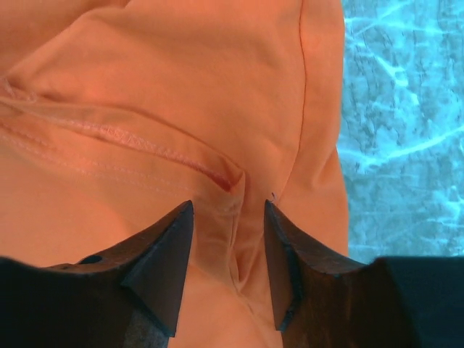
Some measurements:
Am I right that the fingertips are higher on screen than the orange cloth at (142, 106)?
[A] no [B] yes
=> [A] no
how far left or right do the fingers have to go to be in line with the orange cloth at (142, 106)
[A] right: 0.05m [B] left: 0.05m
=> [B] left: 0.05m
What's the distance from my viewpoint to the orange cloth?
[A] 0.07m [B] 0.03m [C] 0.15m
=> [C] 0.15m
